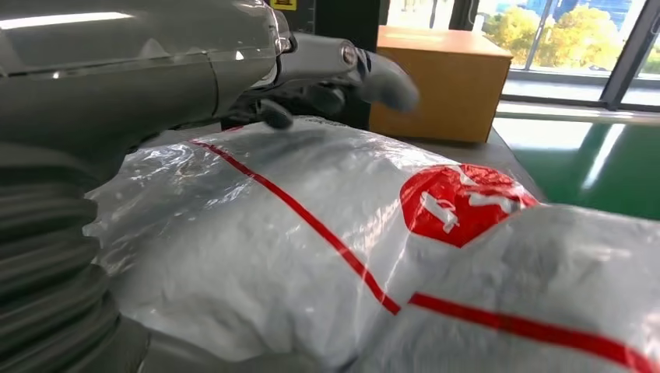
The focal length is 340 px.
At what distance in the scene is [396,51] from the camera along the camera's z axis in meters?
0.362
